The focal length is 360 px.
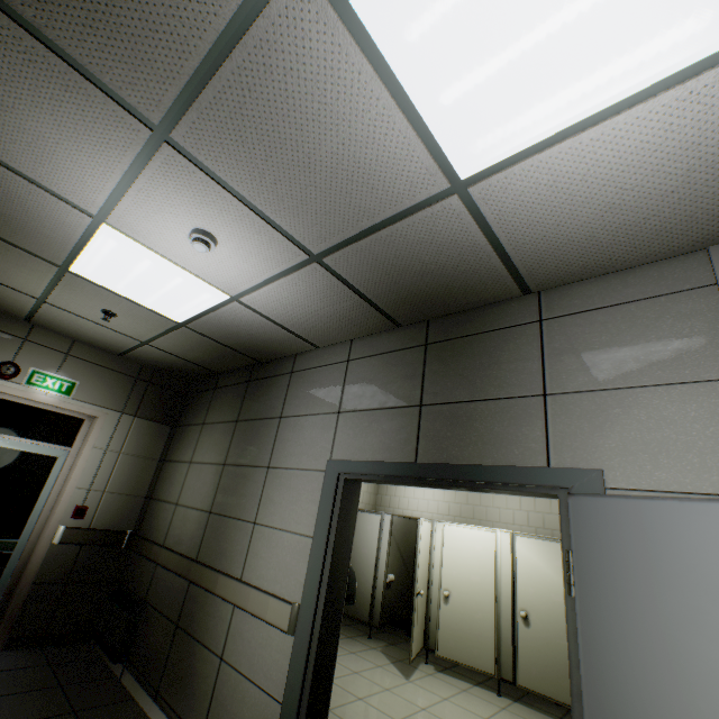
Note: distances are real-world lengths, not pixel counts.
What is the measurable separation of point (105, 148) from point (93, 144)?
5 centimetres

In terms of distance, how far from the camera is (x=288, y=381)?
3.77 metres

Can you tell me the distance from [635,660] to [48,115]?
3.33 meters

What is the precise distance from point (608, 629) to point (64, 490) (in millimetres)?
5352

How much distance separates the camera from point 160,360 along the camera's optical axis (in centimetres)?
476

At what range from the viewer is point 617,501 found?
4.94 feet

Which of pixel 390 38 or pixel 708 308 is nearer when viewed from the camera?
pixel 390 38

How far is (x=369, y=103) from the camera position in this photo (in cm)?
142

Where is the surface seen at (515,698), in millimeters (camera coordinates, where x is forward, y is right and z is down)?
(4645, 2010, 4376)

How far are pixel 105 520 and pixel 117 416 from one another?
1.30m

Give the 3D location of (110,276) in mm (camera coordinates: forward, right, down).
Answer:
(2965, -2052, -681)

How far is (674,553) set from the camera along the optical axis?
4.28ft

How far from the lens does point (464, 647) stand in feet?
16.5

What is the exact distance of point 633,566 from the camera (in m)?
1.39

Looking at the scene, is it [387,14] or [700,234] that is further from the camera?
[700,234]

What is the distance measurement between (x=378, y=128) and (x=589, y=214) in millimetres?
1078

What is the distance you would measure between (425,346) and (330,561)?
1.68 metres

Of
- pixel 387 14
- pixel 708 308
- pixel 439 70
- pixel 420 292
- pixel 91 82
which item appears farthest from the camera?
pixel 420 292

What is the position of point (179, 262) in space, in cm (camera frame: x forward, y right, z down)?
(262, -131, -71)

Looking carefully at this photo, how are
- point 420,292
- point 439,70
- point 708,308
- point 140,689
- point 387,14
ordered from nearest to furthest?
point 387,14, point 439,70, point 708,308, point 420,292, point 140,689

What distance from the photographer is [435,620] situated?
5.46m

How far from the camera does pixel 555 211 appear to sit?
174cm
